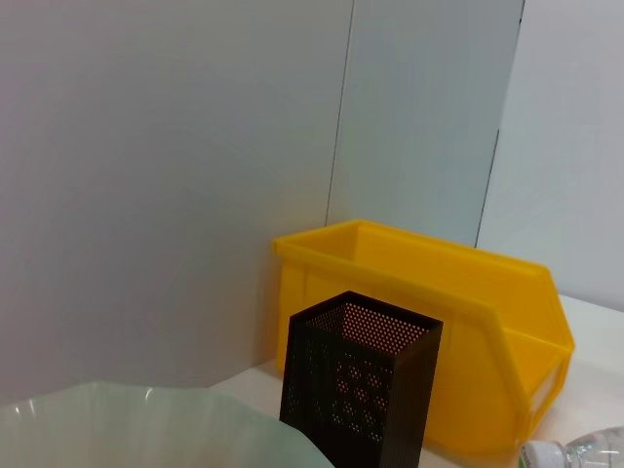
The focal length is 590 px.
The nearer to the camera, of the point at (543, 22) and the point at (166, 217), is the point at (166, 217).
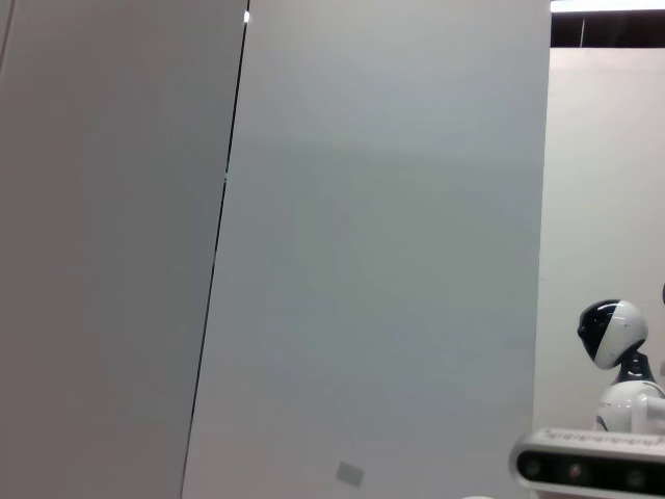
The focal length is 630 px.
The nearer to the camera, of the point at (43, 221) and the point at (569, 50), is the point at (43, 221).
